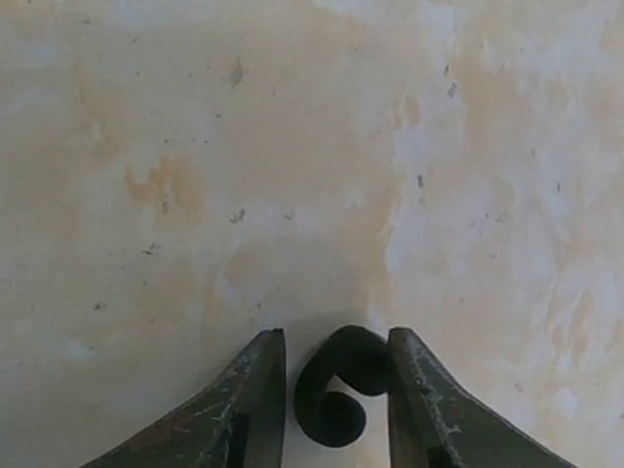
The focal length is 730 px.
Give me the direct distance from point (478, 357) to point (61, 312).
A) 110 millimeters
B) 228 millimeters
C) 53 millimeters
A
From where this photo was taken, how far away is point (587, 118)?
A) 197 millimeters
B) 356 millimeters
A
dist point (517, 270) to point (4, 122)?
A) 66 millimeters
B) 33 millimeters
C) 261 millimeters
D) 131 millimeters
D
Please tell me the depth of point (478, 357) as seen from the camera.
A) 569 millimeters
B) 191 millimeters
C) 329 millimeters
B
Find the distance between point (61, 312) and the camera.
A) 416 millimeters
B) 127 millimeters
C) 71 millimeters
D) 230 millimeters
B
